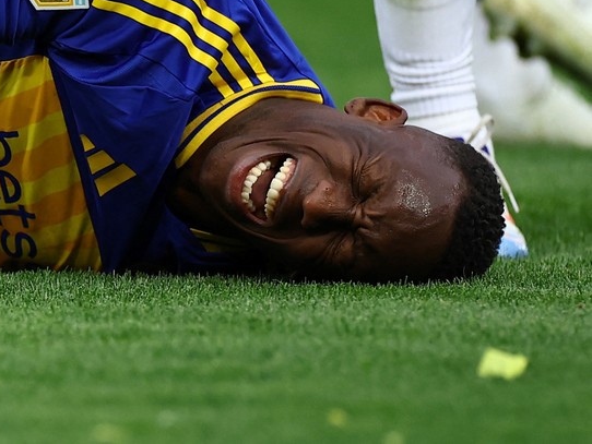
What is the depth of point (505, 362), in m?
8.568
